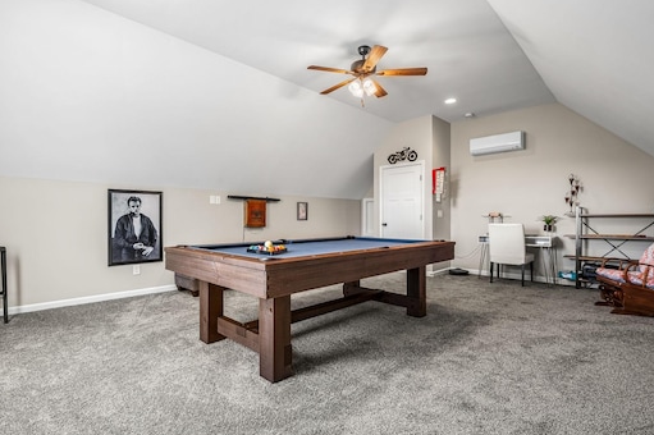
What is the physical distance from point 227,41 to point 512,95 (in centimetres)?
411

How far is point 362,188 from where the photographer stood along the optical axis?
7.69m

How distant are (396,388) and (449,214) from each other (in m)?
5.00

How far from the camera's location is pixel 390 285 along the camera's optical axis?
5282mm

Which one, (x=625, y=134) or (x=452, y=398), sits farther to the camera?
(x=625, y=134)

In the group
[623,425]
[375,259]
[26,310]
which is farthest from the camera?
[26,310]

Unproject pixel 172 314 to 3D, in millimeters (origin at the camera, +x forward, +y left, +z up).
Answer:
(3539, 1673, -1035)

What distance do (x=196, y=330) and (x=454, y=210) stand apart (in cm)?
519

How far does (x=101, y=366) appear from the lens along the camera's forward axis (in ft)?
7.41

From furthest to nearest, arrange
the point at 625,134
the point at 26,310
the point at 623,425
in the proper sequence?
the point at 625,134
the point at 26,310
the point at 623,425

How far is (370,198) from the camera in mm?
7888

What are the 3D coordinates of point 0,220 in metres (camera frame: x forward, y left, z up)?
(3.33, 3.47, -0.03)

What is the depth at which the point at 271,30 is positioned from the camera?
314 centimetres

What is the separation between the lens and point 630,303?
3.94 metres

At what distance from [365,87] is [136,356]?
10.3 feet

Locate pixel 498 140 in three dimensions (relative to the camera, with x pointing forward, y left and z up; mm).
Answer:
(5906, -2782, 1279)

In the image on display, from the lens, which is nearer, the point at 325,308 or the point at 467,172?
the point at 325,308

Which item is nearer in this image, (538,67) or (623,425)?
(623,425)

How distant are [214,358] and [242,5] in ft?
9.21

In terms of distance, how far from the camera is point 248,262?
2.07 meters

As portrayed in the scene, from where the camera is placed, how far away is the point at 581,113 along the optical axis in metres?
5.23

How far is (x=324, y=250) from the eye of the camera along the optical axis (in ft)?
10.1

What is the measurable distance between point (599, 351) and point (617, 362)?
0.22 metres
